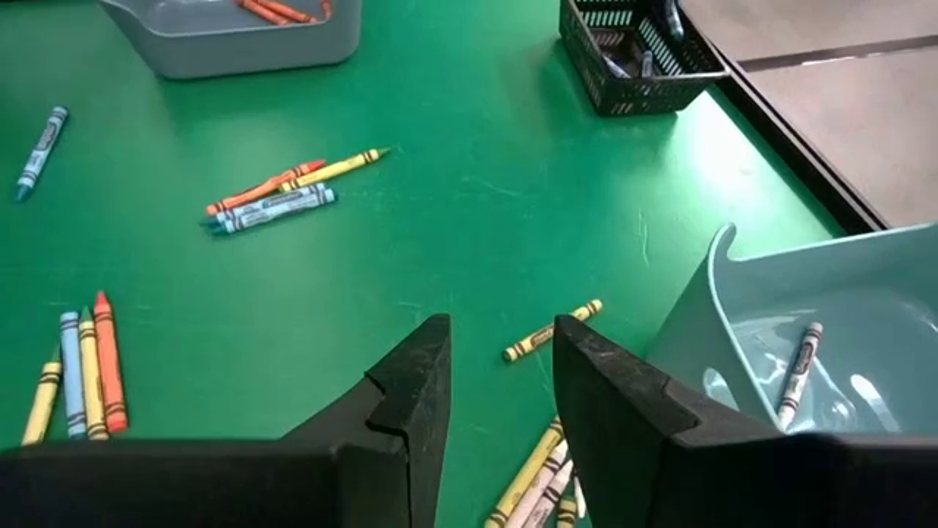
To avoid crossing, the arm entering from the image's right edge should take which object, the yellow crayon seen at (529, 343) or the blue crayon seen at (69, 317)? the yellow crayon
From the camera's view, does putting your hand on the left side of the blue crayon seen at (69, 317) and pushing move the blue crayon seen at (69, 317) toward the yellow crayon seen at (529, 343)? yes
